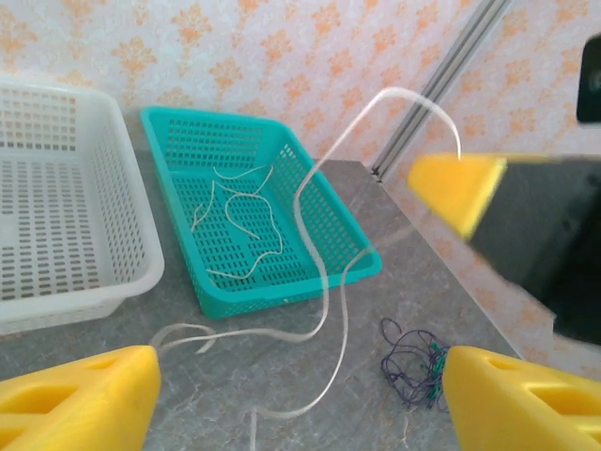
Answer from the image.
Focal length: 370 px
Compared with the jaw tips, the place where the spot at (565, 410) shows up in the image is lower.
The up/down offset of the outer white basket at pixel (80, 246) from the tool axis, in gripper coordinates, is 146 mm down.
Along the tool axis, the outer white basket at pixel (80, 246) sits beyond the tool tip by 321 mm.
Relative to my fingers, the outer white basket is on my left.
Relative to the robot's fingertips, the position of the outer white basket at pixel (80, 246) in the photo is higher.
